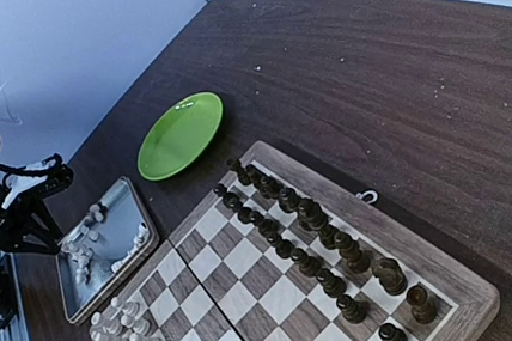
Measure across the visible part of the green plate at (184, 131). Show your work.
Actual span: about 15.0 cm
Opposite edges: (141, 174), (218, 97)
Span in the image = sqrt((218 - 141)^2 + (174 - 97)^2) = 109 px
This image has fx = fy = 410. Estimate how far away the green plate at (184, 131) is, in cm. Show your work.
Distance from the camera = focal length * actual span / span in the image = 410 * 15.0 / 109 = 56.4 cm
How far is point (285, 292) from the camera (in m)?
0.304
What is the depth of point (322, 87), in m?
0.442
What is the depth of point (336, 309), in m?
0.269
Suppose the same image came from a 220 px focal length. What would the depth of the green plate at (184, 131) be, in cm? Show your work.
Distance from the camera = focal length * actual span / span in the image = 220 * 15.0 / 109 = 30.3 cm
